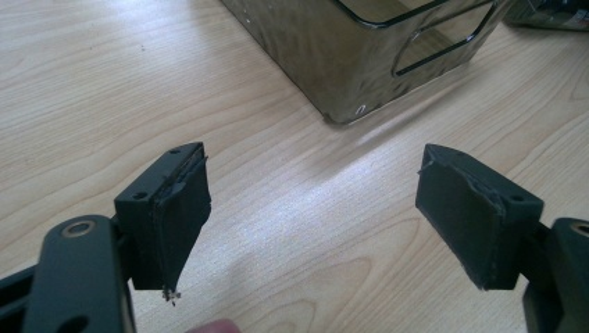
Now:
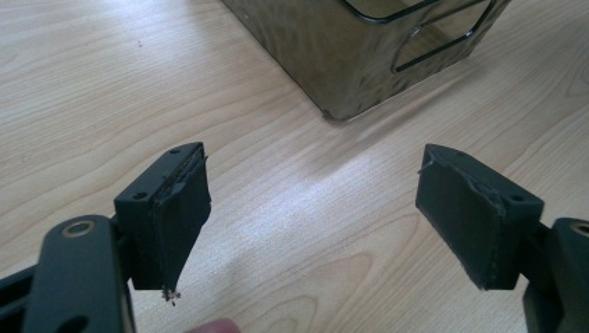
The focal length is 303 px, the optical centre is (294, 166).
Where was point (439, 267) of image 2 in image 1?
[439, 272]
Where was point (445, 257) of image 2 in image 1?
[445, 262]
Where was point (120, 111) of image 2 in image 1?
[122, 115]
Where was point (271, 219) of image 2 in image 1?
[271, 223]
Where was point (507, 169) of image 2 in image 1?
[510, 173]
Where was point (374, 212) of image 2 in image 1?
[374, 217]
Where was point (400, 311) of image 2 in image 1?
[400, 316]
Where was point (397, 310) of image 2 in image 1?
[397, 315]
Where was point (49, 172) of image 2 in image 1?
[52, 175]
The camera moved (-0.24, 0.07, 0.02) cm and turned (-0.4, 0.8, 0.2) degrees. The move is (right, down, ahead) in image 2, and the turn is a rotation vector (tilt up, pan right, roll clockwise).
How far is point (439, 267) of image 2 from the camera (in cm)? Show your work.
In image 1: (439, 272)
Lens distortion: small
Corrected for the turn = (439, 272) rotated by (0.4, -0.8, -0.2) degrees = (434, 268)
Shift in x = 434 - 439 = -5 px, too small to triangulate
Depth ≈ 15.8 cm
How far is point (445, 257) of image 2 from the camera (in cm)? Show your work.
In image 1: (445, 262)
Lens distortion: small
Corrected for the turn = (445, 262) rotated by (0.4, -0.8, -0.2) degrees = (440, 259)
Shift in x = 440 - 445 = -5 px, too small to triangulate
Depth ≈ 16.1 cm
